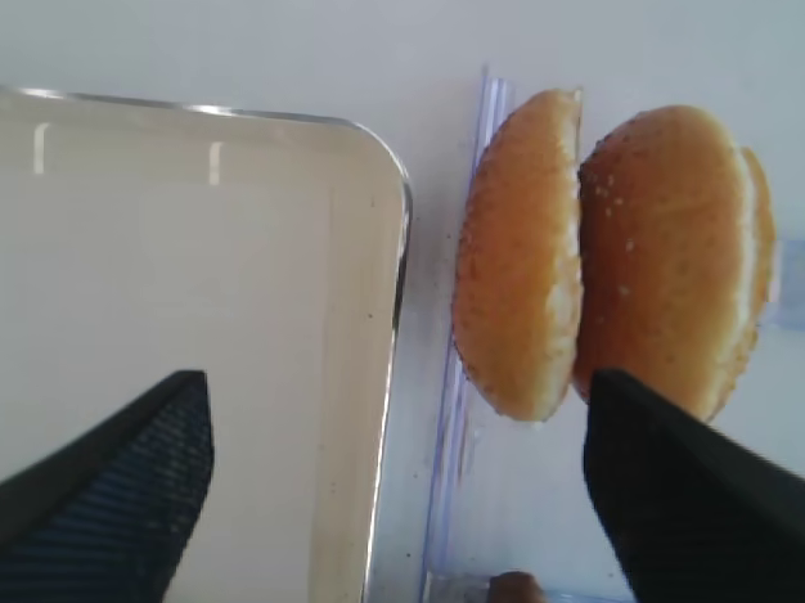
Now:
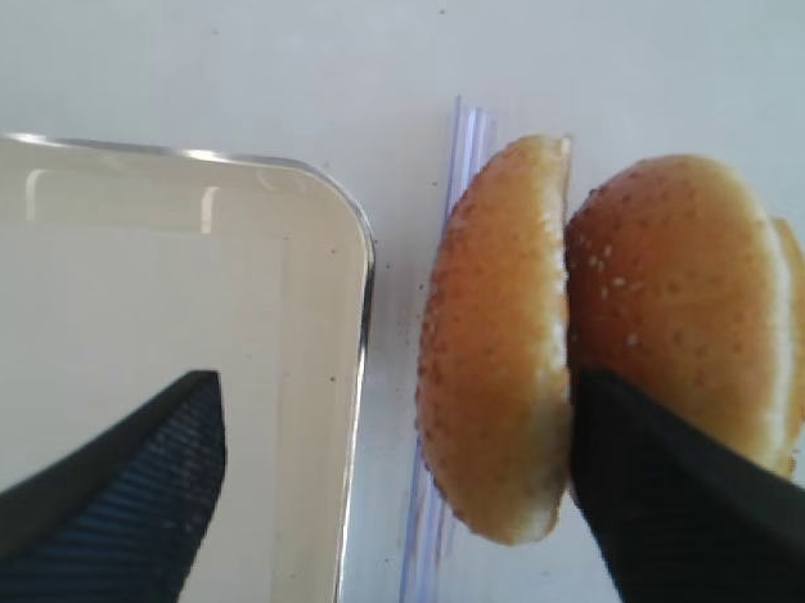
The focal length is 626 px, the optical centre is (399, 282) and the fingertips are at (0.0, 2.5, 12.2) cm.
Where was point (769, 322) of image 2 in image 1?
[737, 222]
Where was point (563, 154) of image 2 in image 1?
[576, 102]
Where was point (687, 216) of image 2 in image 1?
[675, 147]
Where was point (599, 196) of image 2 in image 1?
[605, 141]
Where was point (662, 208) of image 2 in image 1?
[655, 144]
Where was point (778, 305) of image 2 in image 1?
[745, 209]
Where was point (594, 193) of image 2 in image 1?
[601, 142]
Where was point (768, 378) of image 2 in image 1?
[735, 265]
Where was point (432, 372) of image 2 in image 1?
[469, 270]
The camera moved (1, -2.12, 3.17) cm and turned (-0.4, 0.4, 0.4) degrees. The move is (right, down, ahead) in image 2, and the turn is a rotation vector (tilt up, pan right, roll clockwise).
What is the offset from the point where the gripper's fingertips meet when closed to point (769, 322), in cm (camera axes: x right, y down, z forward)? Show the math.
Match in image 1: (737, 222)
Lens distortion: small
Corrected for the turn = (737, 222) rotated by (0.4, -0.4, -0.4) degrees = (731, 215)
Shift in y = 215 - 322 = -107 px
Pixels from centre = 215 - 282 = -67 px
Depth = (focal length · move down - pixels from centre · move ahead) / shift = (626 · (-2.12) - (-67) · 3.17) / (-107) = (-1327.12 - (-212.39)) / (-107) = -1114.73 / (-107) = 10.4 cm
Right of the camera = (x - centre x) · depth / focal length = (769 - 399) · 10.4 / 626 = 6.1 cm
Down from the camera = (y - centre y) · depth / focal length = (322 - 282) · 10.4 / 626 = 0.7 cm
From the fingertips = (right, down, depth) - fingertips = (6.1, 0.7, 10.4) - (0.0, 2.5, 12.2) = (6.1, -1.8, -1.8) cm
Between the fingers? no
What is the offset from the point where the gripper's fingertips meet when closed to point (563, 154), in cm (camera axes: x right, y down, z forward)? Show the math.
Match in image 1: (576, 102)
Lens distortion: small
Corrected for the turn = (576, 102) rotated by (0.4, -0.4, -0.4) degrees = (570, 96)
Shift in y = 96 - 154 = -58 px
Pixels from centre = 96 - 282 = -186 px
Depth = (focal length · move down - pixels from centre · move ahead) / shift = (626 · (-2.12) - (-186) · 3.17) / (-58) = (-1327.12 - (-589.62)) / (-58) = -737.5 / (-58) = 12.7 cm
Right of the camera = (x - centre x) · depth / focal length = (563 - 399) · 12.7 / 626 = 3.3 cm
Down from the camera = (y - centre y) · depth / focal length = (154 - 282) · 12.7 / 626 = -2.6 cm
From the fingertips = (right, down, depth) - fingertips = (3.3, -2.6, 12.7) - (0.0, 2.5, 12.2) = (3.3, -5.1, 0.5) cm
Between the fingers? no
